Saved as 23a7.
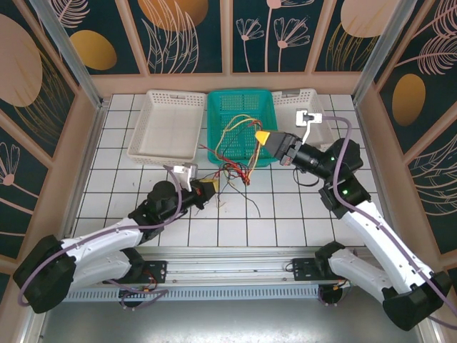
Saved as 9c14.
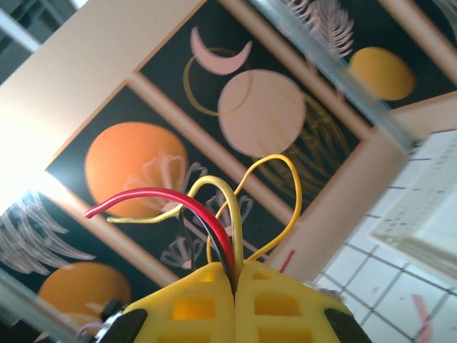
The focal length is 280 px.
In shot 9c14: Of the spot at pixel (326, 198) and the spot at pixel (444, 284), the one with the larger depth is the spot at pixel (326, 198).
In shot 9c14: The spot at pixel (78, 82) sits 0.709 m from the camera.
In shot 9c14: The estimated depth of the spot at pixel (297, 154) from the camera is 0.824 m.
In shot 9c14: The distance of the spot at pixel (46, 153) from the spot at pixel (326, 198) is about 0.771 m.
